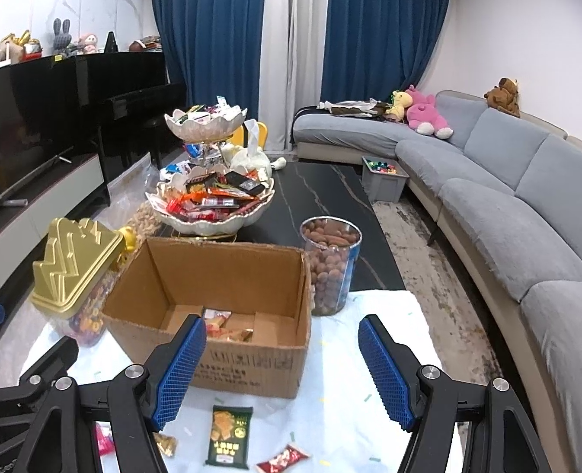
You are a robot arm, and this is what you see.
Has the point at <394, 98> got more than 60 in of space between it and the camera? Yes.
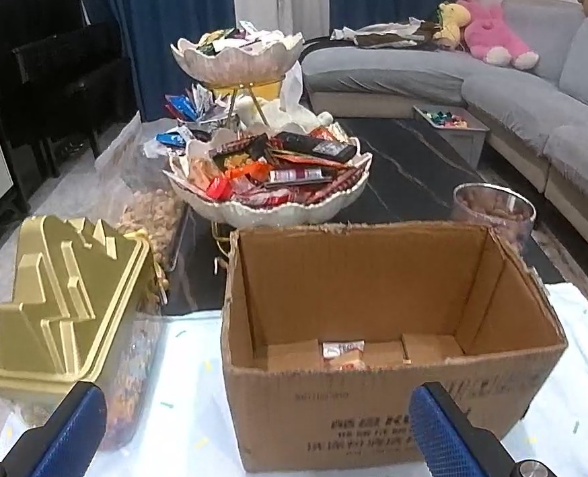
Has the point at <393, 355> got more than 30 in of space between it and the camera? No.
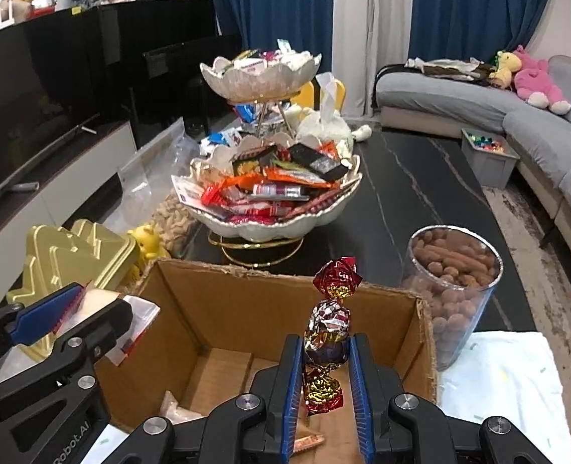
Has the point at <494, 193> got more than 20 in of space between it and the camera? Yes.
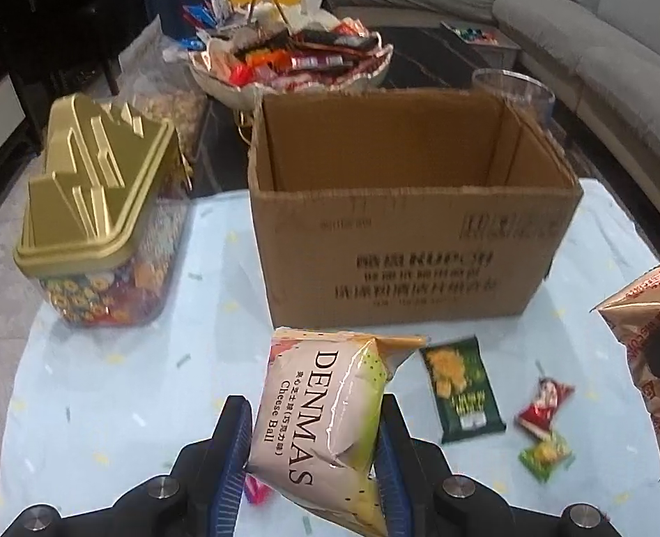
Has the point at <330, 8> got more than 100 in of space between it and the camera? No.
